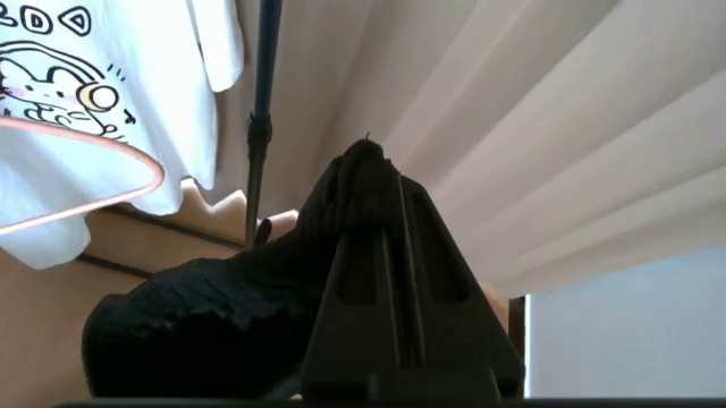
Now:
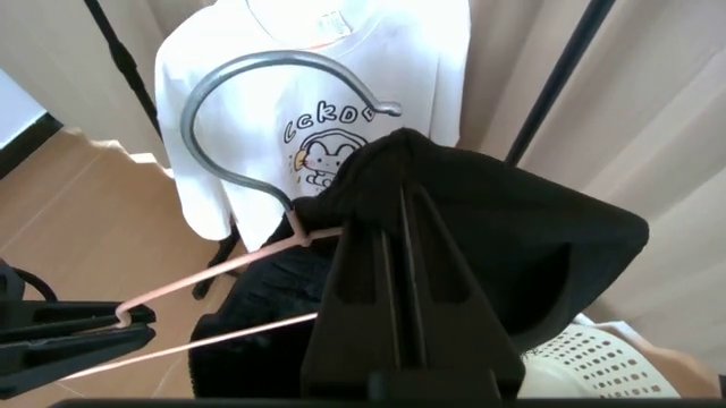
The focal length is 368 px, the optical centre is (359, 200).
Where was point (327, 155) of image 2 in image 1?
[35, 81]
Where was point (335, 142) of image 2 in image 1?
[36, 62]
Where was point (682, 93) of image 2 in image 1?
[459, 39]
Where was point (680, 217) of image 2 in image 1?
[472, 170]
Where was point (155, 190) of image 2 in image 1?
out of view
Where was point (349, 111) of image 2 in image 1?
[35, 15]
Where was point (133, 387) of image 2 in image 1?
out of view
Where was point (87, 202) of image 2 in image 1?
out of view
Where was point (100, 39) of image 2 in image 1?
out of view
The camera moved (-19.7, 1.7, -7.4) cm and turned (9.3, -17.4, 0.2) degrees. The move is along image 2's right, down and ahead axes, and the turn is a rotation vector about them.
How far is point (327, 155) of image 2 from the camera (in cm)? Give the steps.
Same point in image 1: (35, 81)
Lens distortion: small
Corrected for the turn = (35, 81) rotated by (-9.3, 17.4, -0.2) degrees = (202, 160)
Parallax in x = 202 − 327 = -125 px
Pixels from centre = 202 − 359 = -157 px
Depth = (focal length × move right − pixels from centre × move ahead) ÷ parallax = (368 × (-19.7) − (-157) × (-7.4)) ÷ (-125) = (-7249.6 − 1161.8) ÷ (-125) = -8411.4 ÷ (-125) = 67.3 cm
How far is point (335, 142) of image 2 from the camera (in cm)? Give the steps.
Same point in image 1: (36, 62)
Lens distortion: small
Corrected for the turn = (36, 62) rotated by (-9.3, 17.4, -0.2) degrees = (204, 145)
Parallax in x = 204 − 335 = -131 px
Pixels from centre = 204 − 359 = -155 px
Depth = (focal length × move right − pixels from centre × move ahead) ÷ parallax = (368 × (-19.7) − (-155) × (-7.4)) ÷ (-131) = (-7249.6 − 1147) ÷ (-131) = -8396.6 ÷ (-131) = 64.1 cm
